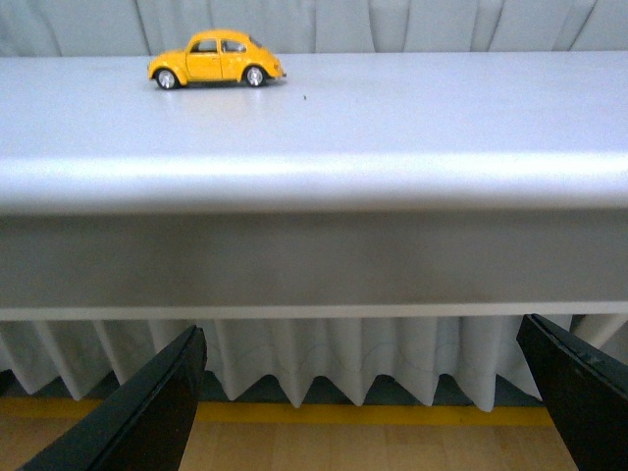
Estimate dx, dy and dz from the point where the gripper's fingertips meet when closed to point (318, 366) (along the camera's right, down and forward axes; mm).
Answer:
(1, 257, 763)

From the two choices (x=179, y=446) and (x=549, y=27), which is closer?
(x=179, y=446)

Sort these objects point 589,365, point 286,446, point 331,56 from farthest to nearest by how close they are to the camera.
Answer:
1. point 286,446
2. point 331,56
3. point 589,365

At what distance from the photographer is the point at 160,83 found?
328 mm

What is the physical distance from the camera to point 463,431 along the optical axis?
2.694 ft

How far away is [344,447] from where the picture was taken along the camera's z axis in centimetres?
81.2

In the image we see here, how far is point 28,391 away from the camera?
81.5 centimetres

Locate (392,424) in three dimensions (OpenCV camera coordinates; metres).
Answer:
(0.169, 0.397, 0.837)

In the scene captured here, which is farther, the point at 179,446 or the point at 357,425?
the point at 357,425

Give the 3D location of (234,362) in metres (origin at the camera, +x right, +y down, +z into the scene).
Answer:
(-0.174, 0.265, 0.845)

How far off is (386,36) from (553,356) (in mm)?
545

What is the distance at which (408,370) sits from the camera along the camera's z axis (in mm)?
855

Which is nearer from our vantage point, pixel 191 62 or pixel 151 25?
pixel 191 62

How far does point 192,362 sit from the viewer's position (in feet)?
0.30

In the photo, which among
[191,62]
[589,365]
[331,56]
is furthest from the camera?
[331,56]

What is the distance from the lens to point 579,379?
7.9cm

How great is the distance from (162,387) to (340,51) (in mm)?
544

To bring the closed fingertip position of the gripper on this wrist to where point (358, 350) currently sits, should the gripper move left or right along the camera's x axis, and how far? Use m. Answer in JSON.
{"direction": "right", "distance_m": 0.087}

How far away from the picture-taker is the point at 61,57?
0.53 m

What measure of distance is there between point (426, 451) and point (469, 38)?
765 mm

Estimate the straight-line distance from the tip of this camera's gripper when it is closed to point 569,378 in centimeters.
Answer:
5.0

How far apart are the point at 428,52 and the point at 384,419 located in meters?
0.72

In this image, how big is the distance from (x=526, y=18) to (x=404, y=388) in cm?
72.6

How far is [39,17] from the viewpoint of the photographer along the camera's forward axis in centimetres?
51.9

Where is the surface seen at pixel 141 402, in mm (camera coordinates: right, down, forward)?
(-32, 30, 71)

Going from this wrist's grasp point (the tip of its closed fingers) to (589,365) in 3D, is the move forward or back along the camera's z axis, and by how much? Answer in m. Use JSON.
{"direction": "back", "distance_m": 0.023}

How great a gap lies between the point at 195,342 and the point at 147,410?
23mm
